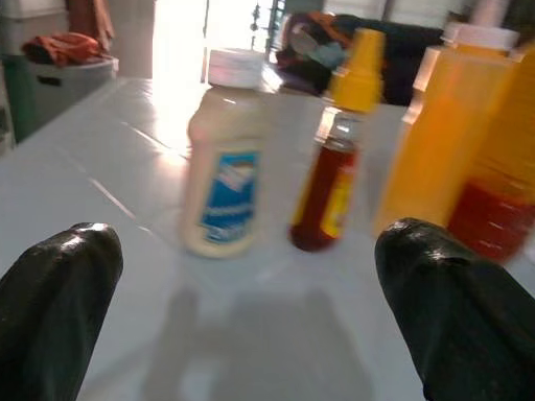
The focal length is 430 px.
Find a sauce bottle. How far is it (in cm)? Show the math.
Position in the image: (318, 225)
Edges: (310, 251), (372, 31)
Size in pixels = √((372 - 310)² + (251 - 31)²) = 229 px
True size ≈ 15.6 cm
Depth = focal length · true size / size in pixels = 430 · 15.6 / 229 = 29.3 cm
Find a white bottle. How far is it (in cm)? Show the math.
Position in the image: (227, 128)
Edges: (210, 256), (239, 50)
Size in pixels = √((239 - 210)² + (256 - 50)²) = 208 px
True size ≈ 13.4 cm
Depth = focal length · true size / size in pixels = 430 · 13.4 / 208 = 27.7 cm
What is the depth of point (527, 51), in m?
0.274
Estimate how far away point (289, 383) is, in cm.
22.2
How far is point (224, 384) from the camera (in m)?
0.218
